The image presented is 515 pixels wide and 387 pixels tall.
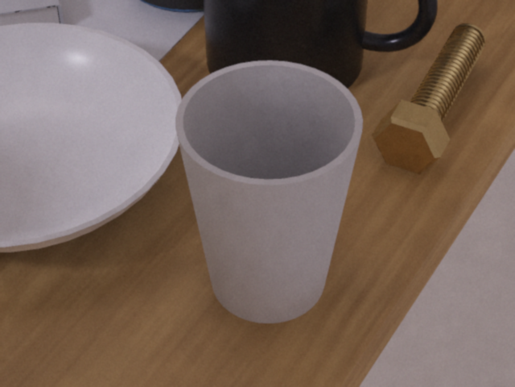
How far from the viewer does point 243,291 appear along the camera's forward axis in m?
0.463

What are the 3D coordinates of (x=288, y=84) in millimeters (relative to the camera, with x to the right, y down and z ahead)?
(13, -46, 458)

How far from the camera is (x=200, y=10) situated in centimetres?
63.4

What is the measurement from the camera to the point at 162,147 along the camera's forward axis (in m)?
0.526

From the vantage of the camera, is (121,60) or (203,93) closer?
(203,93)

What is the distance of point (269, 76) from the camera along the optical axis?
457 millimetres

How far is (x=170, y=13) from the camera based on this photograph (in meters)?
0.639

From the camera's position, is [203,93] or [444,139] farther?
[444,139]

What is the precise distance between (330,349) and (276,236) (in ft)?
0.224

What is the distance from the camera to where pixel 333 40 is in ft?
1.831

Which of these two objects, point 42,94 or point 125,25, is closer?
point 42,94

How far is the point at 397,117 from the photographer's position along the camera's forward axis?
0.528 metres

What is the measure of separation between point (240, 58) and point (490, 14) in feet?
0.543

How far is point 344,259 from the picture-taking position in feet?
1.659

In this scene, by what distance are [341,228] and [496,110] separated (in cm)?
12.1

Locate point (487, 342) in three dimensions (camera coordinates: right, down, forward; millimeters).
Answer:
(331, 214, 1579)

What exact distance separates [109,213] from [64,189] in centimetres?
5.9

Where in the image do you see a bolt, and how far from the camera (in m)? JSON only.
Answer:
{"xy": [422, 117], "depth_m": 0.528}
